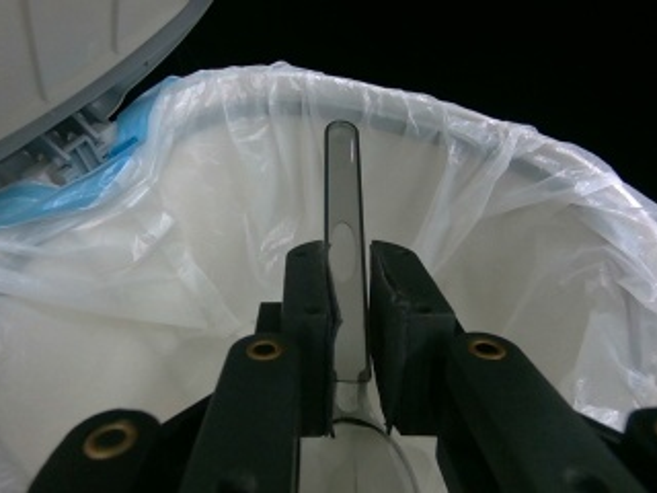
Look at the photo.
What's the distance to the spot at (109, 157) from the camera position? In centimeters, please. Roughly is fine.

about 17 centimetres

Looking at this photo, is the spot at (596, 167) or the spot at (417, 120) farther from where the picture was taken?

the spot at (417, 120)

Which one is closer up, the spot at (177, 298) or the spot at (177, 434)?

the spot at (177, 434)

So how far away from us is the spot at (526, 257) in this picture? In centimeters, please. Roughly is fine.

about 18 centimetres

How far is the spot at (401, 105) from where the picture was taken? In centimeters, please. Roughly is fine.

about 19 centimetres

